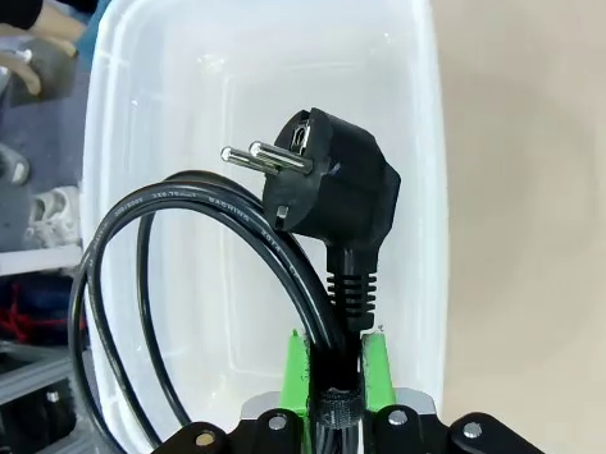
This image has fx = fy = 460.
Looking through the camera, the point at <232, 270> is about 36.7 centimetres away.
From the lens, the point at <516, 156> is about 31.0 centimetres away.
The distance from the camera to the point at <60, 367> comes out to 124.6 centimetres.
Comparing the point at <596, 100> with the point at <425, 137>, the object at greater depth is the point at <596, 100>.
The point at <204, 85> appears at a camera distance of 36.5 centimetres.
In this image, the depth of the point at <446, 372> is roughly 32.5 centimetres.
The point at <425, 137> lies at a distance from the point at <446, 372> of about 18.9 centimetres.
